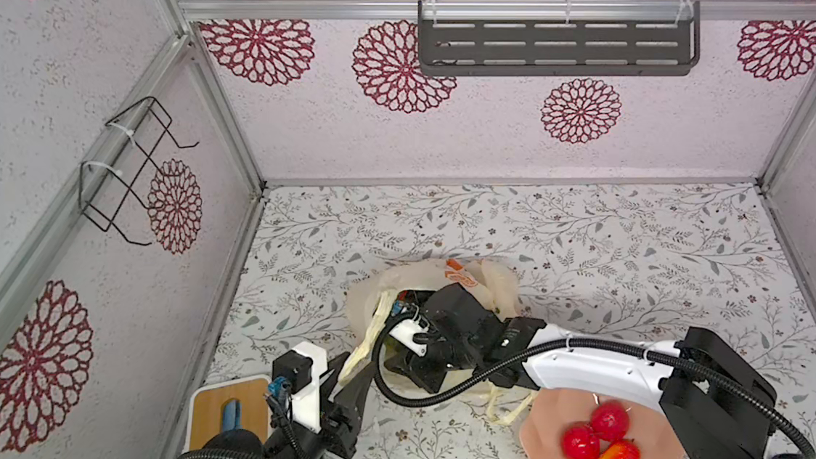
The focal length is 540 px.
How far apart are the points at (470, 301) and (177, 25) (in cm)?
73.7
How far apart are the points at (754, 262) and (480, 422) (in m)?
0.648
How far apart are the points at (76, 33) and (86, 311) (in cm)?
38.0
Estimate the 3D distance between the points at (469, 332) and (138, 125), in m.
0.592
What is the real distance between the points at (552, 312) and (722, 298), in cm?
33.5
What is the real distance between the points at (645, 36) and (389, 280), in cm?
61.7
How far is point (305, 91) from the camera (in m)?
1.088
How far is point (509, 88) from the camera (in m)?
1.102
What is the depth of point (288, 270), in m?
1.082
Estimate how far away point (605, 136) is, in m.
1.202
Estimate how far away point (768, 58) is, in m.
1.053
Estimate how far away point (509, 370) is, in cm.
64.4
